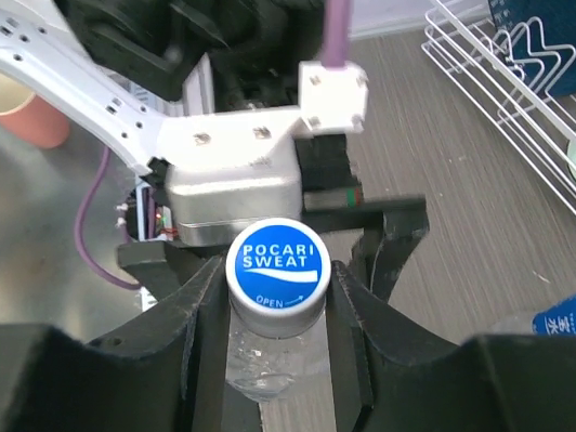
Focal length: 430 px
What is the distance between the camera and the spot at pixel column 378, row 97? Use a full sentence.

The distance between the camera and the spot at pixel column 378, row 97 comes out to 642 mm.

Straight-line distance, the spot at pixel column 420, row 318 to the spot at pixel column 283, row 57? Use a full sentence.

Measured in 3D, the distance from the spot at pixel column 420, row 318 to the spot at pixel column 283, row 57 is 410 mm.

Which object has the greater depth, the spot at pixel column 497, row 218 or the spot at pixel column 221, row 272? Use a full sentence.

Checking the spot at pixel column 497, row 218 against the spot at pixel column 221, row 272, the farther from the camera turns out to be the spot at pixel column 497, row 218.

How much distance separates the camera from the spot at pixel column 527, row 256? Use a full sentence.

The depth at the spot at pixel column 527, row 256 is 539 mm.

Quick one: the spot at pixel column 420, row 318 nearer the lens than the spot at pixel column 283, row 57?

no

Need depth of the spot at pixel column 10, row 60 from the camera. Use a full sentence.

From where the picture was taken, the spot at pixel column 10, row 60 is about 354 mm away.

